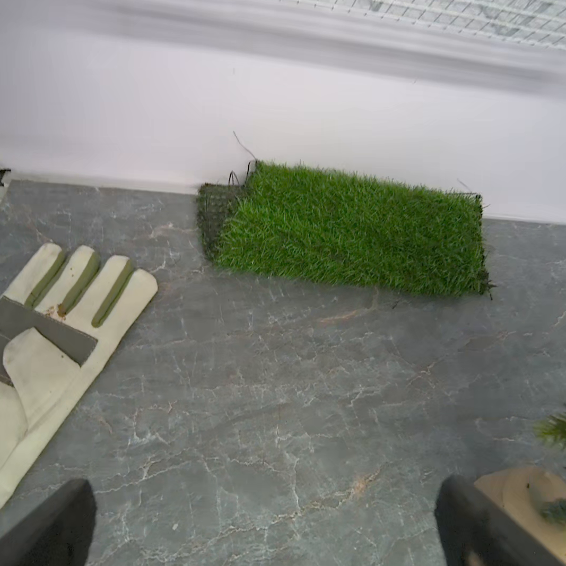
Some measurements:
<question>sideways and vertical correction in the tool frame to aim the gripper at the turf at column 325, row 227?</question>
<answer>Right: 8.6 cm, down: 4.2 cm.</answer>
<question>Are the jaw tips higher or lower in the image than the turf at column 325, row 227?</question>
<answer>Lower.</answer>
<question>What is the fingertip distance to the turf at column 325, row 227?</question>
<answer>39.0 cm.</answer>
